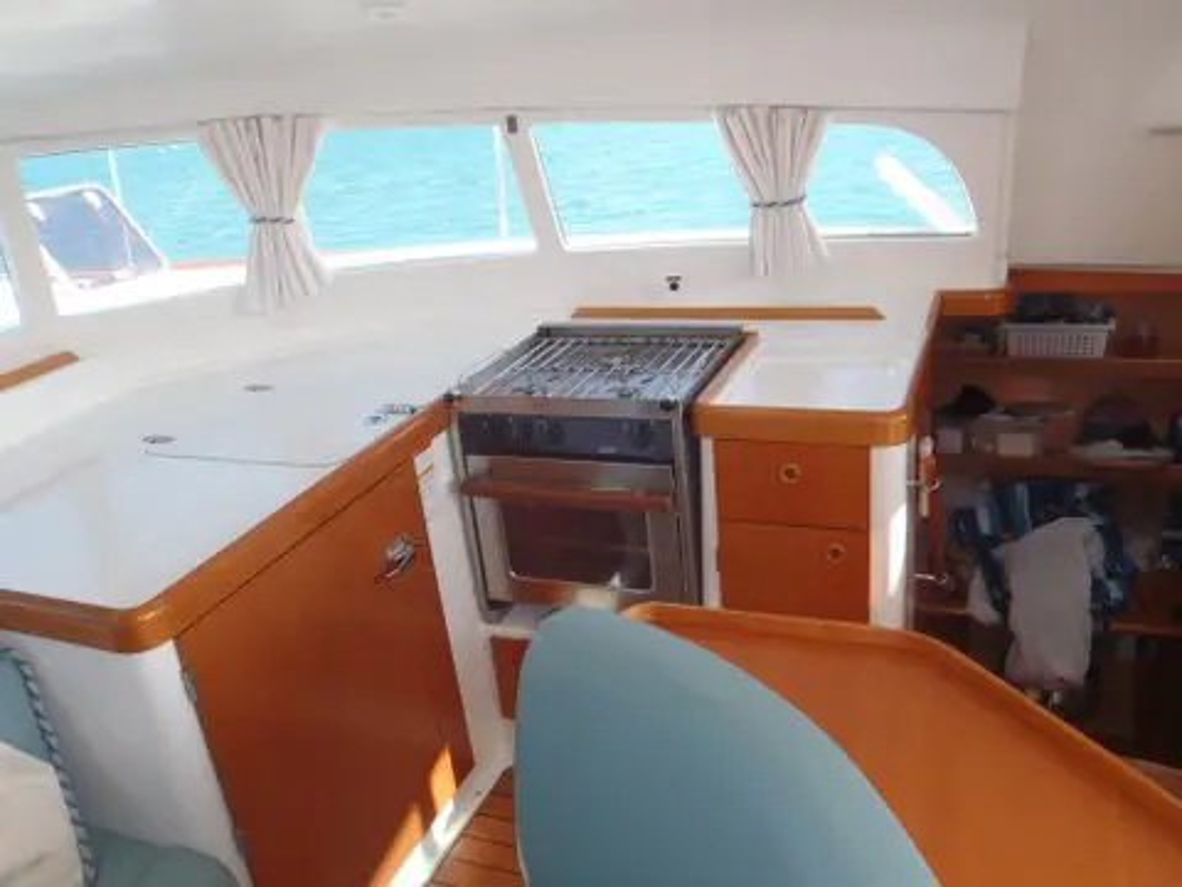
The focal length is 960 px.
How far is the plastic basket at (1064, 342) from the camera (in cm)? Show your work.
Edges: (1001, 340), (1109, 340)
Real span ≈ 27.9 cm
Span in pixels = 1109 - 1001 = 108 px
Depth = focal length × real span / span in pixels = 960 × 27.9 / 108 = 248.0 cm
